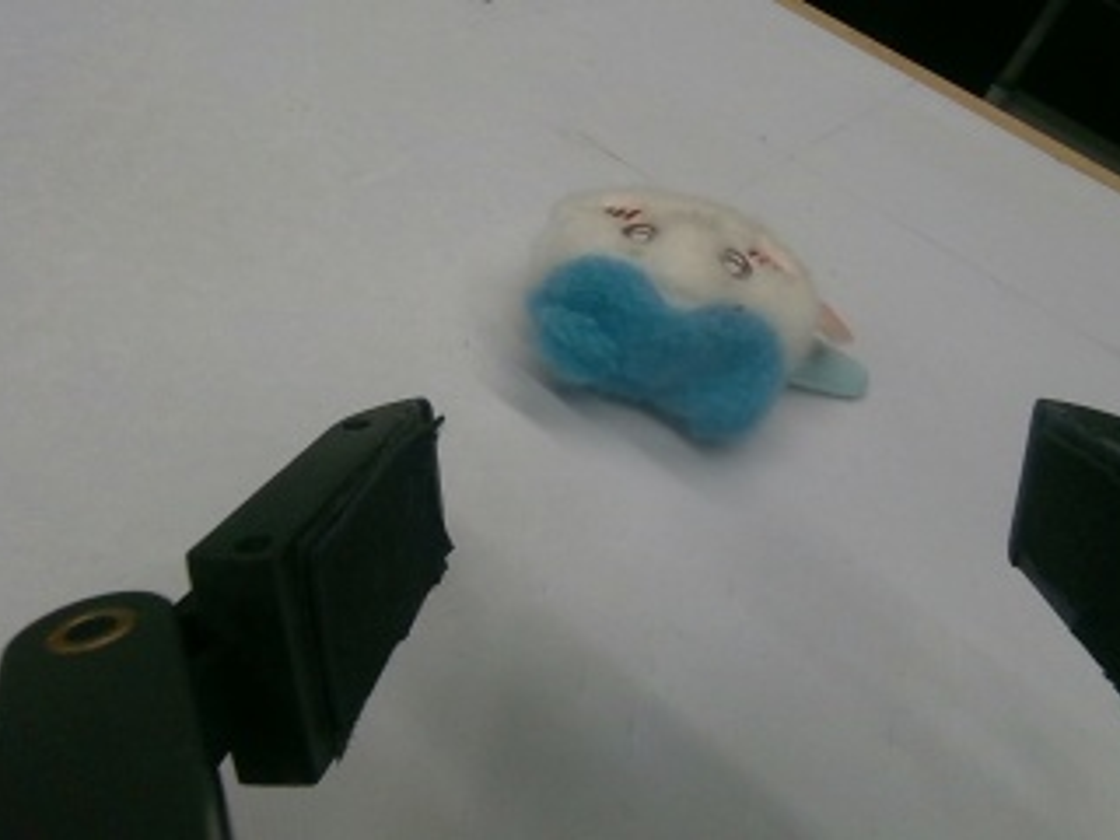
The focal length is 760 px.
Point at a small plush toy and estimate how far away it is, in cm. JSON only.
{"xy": [680, 320], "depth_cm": 15.0}
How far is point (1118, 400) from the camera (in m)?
0.232
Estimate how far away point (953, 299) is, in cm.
24.4
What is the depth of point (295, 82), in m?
0.216
